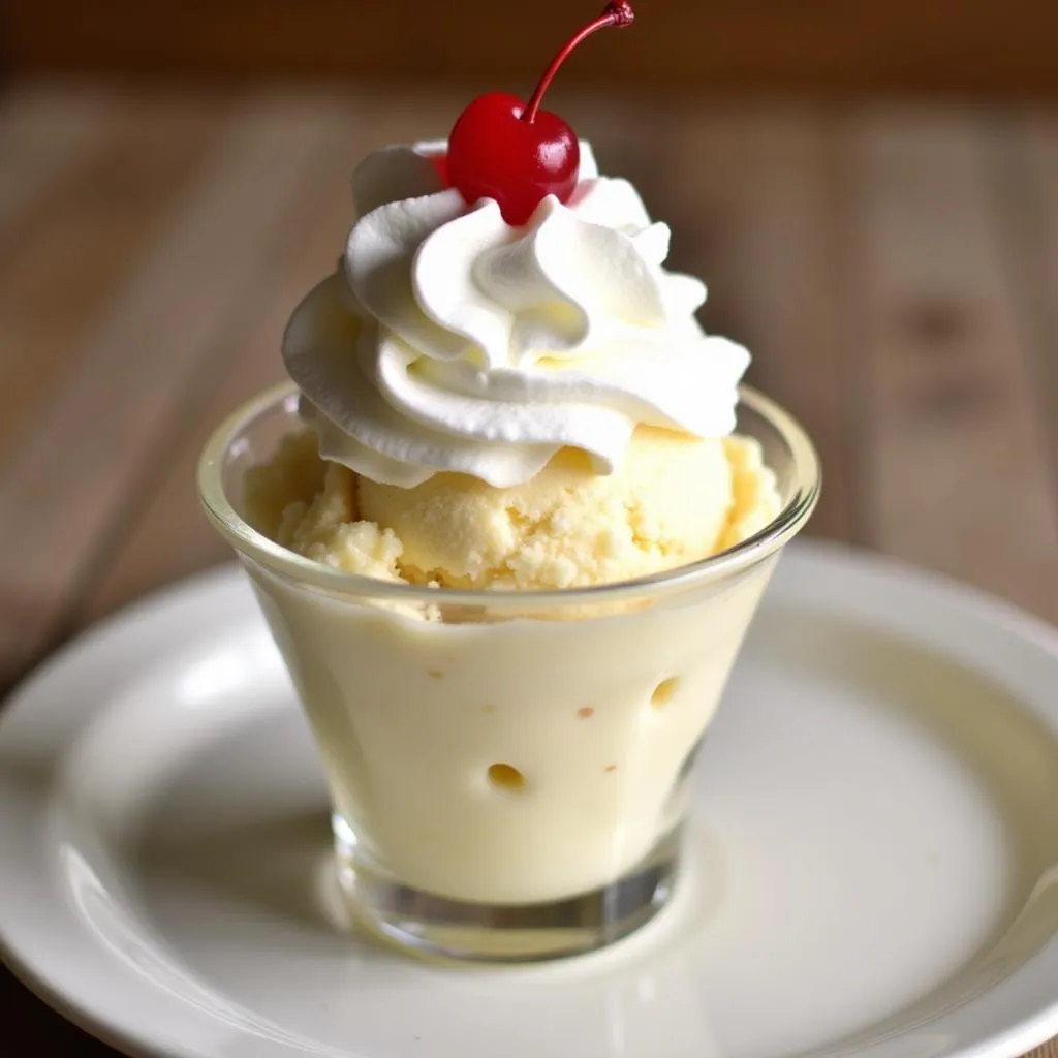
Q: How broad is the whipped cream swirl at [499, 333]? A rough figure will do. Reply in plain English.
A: The whipped cream swirl at [499, 333] is roughly 7 cm across.
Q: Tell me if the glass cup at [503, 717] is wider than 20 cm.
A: No.
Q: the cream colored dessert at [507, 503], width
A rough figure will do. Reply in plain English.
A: The real-world width of the cream colored dessert at [507, 503] is close to 7 cm.
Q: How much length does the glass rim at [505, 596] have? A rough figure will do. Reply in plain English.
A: From one end to the other, the glass rim at [505, 596] is roughly 8 cm.
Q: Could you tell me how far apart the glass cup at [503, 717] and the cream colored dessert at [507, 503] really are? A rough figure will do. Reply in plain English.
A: The distance separating the glass cup at [503, 717] and the cream colored dessert at [507, 503] is roughly 3 cm.
